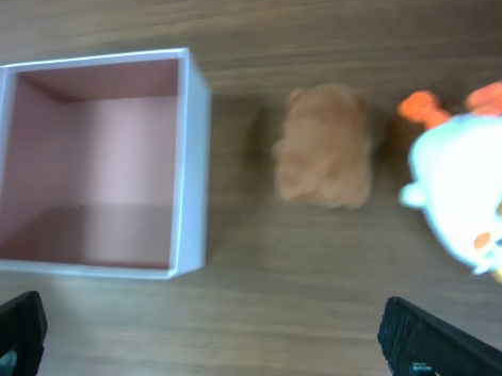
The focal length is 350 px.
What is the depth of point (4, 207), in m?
0.334
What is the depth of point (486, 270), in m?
0.280
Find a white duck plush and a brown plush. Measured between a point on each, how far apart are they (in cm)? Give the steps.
White duck plush: pixel (471, 166), depth ~ 26.3 cm
Brown plush: pixel (322, 148), depth ~ 26.8 cm
Difference in the image plane ~ 11.5 cm
Depth difference = 26.8 - 26.3 = 0.5 cm
Straight-line distance = sqrt(difference in the image plane**2 + depth difference**2) = sqrt(11.5**2 + 0.5**2) = 11.5 cm
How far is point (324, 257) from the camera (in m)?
0.330
